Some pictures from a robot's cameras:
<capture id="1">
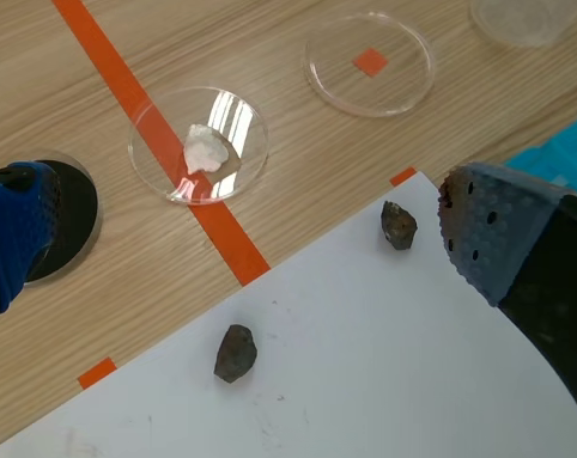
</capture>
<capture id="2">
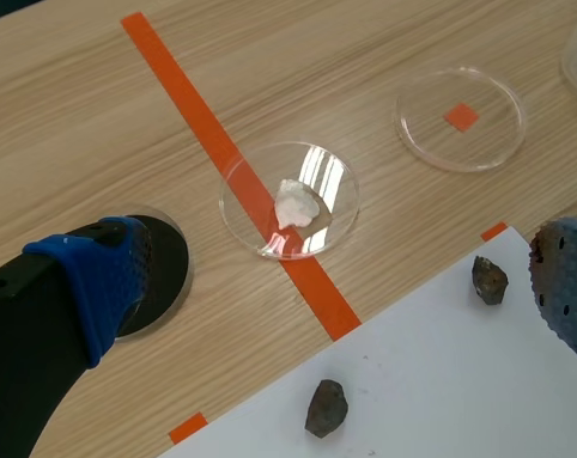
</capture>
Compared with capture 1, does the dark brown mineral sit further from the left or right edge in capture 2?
Left.
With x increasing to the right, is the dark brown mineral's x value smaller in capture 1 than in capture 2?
Yes.
